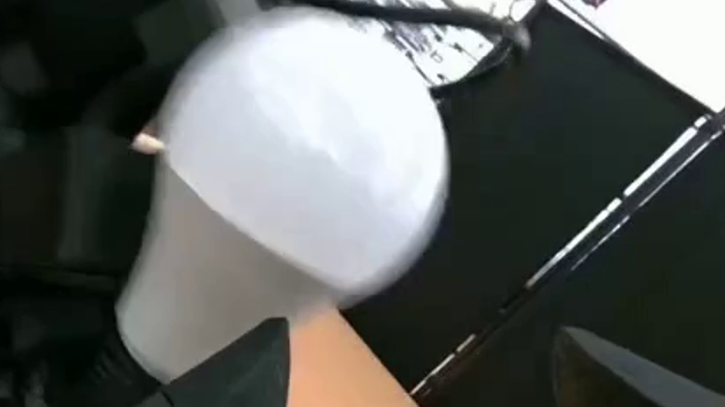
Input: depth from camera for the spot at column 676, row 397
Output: 7.2 centimeters
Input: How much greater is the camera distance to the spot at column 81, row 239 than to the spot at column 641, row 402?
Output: 8.9 centimeters
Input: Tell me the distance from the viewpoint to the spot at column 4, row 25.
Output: 19.9 centimeters
